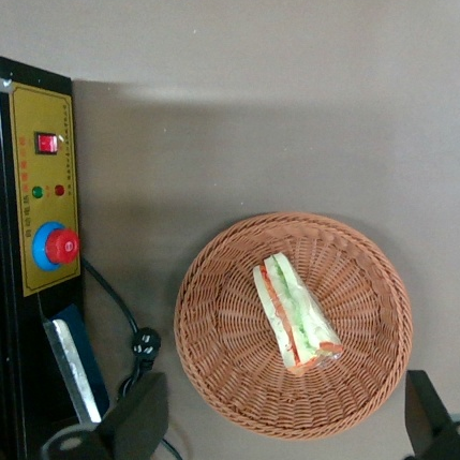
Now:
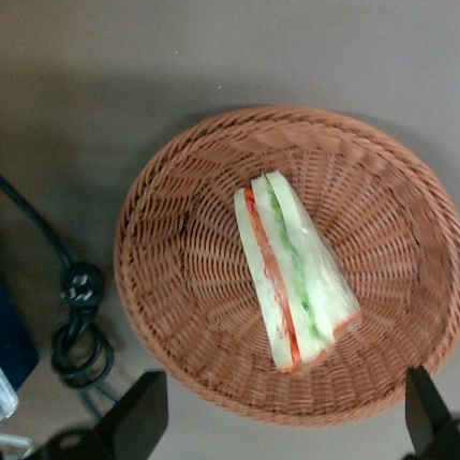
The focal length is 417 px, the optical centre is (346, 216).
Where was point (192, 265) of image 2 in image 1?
[223, 322]
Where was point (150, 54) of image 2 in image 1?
[198, 186]
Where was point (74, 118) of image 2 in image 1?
[147, 229]
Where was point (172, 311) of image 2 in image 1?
[210, 356]
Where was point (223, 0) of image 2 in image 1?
[243, 153]
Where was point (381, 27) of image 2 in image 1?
[338, 162]
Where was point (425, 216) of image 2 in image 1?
[376, 274]
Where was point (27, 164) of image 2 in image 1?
[114, 261]
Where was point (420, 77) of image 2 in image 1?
[365, 188]
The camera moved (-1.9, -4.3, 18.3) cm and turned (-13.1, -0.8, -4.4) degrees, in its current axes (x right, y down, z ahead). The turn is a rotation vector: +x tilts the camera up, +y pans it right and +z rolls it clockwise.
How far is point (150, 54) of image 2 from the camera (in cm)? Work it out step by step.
Match in image 1: (198, 186)
Lens distortion: small
Corrected for the turn = (198, 186) rotated by (13.1, 0.8, 4.4) degrees = (204, 75)
Disparity in x = 204 - 150 = 54 px
Pixels from centre = 204 - 346 = -142 px
Depth = (focal length * move right - pixels from centre * move ahead) / disparity = (417 * (-1.9) - (-142) * 18.3) / 54 = (-792.3 - (-2598.6)) / 54 = 1806.3 / 54 = 33.4 cm
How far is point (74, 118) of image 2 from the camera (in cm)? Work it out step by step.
Match in image 1: (147, 229)
Lens distortion: small
Corrected for the turn = (147, 229) rotated by (13.1, 0.8, 4.4) degrees = (153, 117)
Disparity in x = 153 - 74 = 79 px
Pixels from centre = 153 - 346 = -193 px
Depth = (focal length * move right - pixels from centre * move ahead) / disparity = (417 * (-1.9) - (-193) * 18.3) / 79 = (-792.3 - (-3531.9)) / 79 = 2739.6 / 79 = 34.7 cm
